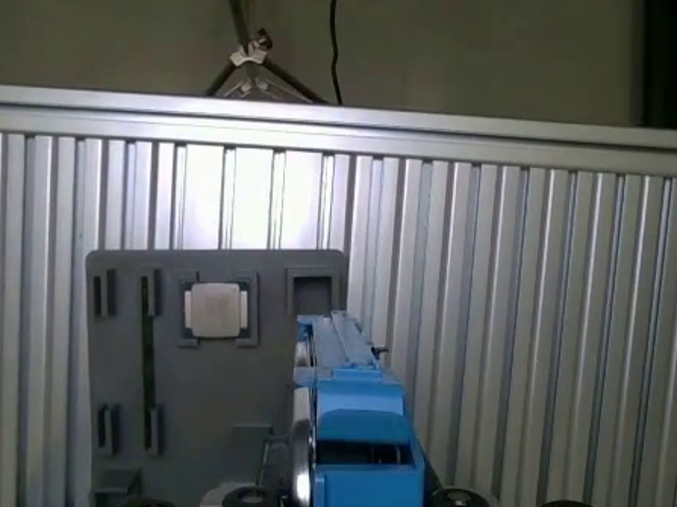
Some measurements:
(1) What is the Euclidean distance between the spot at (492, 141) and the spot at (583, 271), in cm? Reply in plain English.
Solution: The direct distance between the spot at (492, 141) and the spot at (583, 271) works out to 13.1 cm.
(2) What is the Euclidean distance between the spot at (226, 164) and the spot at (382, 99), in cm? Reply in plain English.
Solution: The direct distance between the spot at (226, 164) and the spot at (382, 99) works out to 86.1 cm.
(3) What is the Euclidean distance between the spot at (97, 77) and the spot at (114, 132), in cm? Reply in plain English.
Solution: The direct distance between the spot at (97, 77) and the spot at (114, 132) works out to 87.2 cm.
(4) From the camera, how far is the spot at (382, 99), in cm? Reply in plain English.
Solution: Looking through the camera, the spot at (382, 99) is about 128.3 cm away.
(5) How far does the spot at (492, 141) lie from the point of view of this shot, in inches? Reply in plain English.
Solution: Seen from the camera, the spot at (492, 141) lies at a depth of 19.8 in.
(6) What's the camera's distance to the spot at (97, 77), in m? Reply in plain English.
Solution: From the viewpoint of this photo, the spot at (97, 77) is 1.230 m away.
